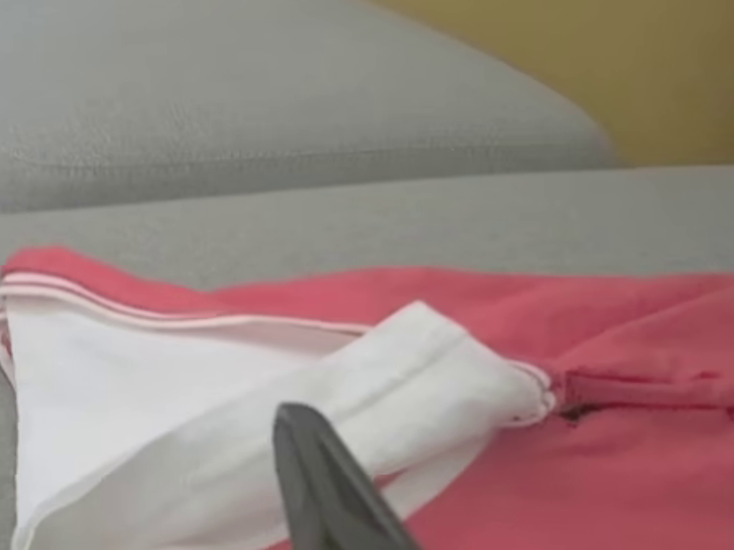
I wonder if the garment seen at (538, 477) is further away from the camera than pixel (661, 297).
No.

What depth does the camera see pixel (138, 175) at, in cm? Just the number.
54.9

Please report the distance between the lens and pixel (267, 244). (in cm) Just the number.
36.1

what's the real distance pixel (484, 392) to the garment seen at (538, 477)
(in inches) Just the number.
1.2

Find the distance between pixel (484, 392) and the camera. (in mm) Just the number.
221

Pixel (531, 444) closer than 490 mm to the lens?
Yes.

